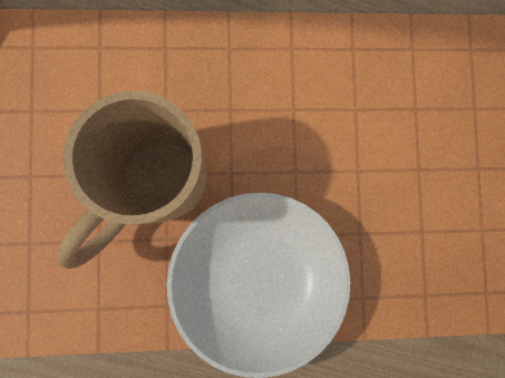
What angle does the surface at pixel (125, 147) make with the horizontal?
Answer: Around 85°.
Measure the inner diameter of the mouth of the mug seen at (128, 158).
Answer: Around 6.3cm.
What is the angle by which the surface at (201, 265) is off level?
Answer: Around 38°.
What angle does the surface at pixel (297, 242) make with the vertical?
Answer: Around 59°.
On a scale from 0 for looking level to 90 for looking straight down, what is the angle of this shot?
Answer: Around 84°.
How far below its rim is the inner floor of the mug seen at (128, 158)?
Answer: Around 8.9cm.
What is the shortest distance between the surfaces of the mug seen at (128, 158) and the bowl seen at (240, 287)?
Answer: Around 0.7cm.
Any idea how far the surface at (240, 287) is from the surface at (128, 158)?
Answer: Around 12.0cm.
